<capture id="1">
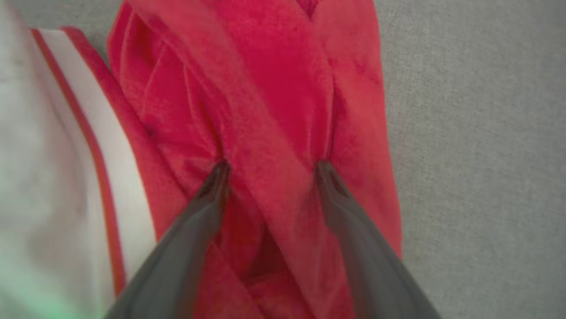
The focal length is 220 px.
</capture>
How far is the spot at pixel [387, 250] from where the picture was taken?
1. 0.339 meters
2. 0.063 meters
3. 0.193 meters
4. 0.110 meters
2
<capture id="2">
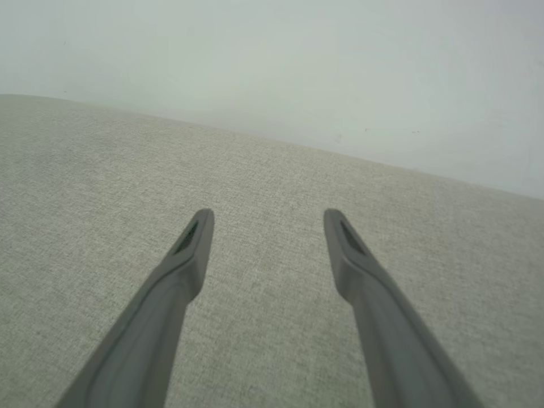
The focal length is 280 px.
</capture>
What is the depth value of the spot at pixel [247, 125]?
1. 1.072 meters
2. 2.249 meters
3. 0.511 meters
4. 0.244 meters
3
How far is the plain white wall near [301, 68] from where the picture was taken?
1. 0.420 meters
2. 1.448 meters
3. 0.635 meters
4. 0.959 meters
1
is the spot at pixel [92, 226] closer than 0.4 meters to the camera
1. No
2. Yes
2
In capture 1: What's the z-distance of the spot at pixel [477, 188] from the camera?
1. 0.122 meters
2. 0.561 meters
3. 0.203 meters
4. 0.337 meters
1
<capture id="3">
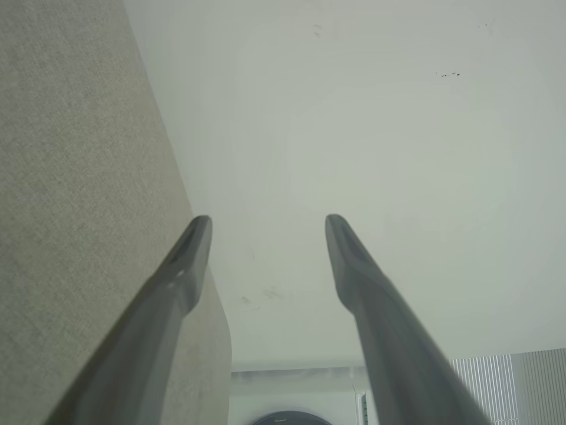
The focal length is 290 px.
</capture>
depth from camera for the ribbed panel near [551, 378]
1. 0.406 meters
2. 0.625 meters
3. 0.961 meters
3
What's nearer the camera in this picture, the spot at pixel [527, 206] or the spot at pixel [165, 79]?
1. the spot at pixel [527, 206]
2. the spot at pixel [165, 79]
2
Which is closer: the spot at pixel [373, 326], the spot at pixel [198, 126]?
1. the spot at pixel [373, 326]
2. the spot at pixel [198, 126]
1
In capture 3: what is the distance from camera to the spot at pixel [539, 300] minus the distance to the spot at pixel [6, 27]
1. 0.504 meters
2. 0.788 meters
2
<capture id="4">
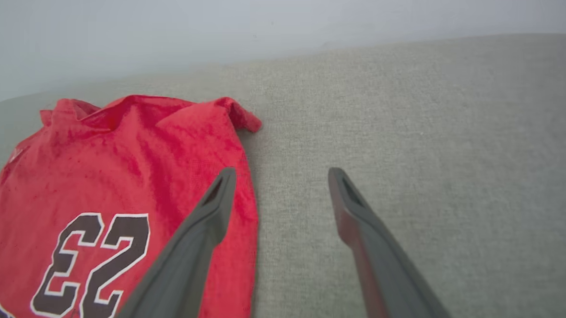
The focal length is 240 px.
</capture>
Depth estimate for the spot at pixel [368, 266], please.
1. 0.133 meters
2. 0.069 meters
2
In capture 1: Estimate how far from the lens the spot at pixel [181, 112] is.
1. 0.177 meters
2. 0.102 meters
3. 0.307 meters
2
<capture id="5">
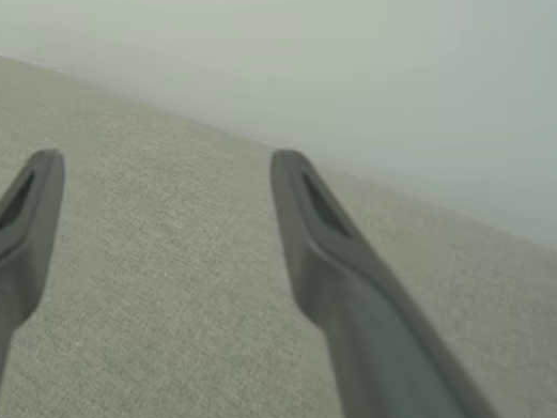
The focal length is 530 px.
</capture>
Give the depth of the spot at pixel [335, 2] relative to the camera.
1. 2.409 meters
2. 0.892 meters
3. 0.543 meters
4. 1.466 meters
3
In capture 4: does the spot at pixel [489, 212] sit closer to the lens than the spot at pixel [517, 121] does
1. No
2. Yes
2
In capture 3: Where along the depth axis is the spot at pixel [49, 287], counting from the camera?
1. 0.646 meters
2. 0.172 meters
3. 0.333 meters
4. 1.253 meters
2
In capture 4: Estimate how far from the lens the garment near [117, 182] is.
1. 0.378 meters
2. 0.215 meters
2
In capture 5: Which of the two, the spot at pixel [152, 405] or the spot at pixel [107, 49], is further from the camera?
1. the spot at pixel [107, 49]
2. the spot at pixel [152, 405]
1
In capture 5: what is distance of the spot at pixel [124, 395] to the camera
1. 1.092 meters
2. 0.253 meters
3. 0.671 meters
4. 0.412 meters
2
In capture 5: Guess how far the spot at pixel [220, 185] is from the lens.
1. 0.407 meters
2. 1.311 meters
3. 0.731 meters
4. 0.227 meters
1
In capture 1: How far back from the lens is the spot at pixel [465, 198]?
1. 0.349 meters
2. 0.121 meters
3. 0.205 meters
2
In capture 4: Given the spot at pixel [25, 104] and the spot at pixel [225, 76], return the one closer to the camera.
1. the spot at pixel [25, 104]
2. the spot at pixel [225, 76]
2
